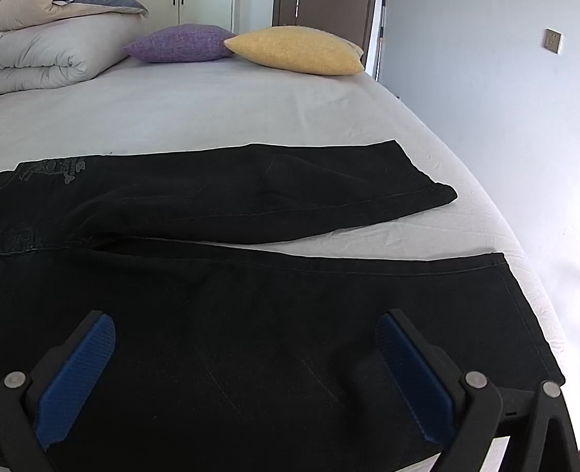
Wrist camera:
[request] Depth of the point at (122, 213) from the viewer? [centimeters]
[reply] 33 cm
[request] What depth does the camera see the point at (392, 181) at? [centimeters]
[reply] 48 cm
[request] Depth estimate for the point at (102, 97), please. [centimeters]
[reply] 71 cm
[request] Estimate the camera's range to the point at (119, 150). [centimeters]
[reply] 51 cm
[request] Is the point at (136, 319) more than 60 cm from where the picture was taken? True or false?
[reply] false
